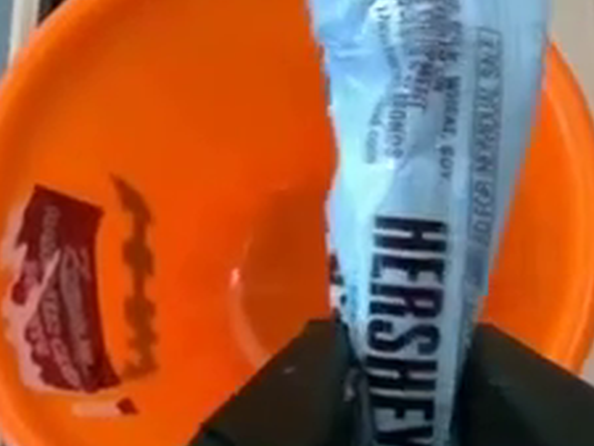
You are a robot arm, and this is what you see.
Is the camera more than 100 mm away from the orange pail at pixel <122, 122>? Yes.
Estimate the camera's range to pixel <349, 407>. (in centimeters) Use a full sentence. The camera sees pixel <349, 407> at a depth of 9 cm.
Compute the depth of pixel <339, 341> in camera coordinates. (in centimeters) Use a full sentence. From the viewpoint of this photo, pixel <339, 341> is 10 cm away.
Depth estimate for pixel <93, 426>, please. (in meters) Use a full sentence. The estimated depth of pixel <93, 426> from the camera is 0.24 m.
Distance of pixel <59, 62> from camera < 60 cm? Yes.
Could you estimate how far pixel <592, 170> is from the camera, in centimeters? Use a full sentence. Pixel <592, 170> has a depth from the camera of 20 cm.
